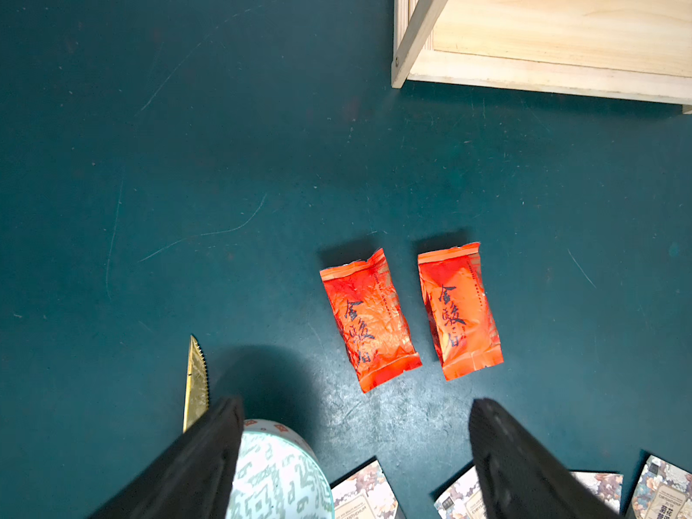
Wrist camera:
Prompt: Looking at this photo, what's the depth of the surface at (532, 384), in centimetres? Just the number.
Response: 26.9

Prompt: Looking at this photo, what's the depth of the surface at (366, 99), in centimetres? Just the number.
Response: 24.5

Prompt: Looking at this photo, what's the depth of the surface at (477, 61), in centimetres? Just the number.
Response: 22.9

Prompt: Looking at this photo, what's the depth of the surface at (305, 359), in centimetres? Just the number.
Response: 25.0

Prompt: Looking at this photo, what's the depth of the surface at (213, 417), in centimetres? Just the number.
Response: 8.7

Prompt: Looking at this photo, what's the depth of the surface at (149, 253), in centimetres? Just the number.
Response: 23.6

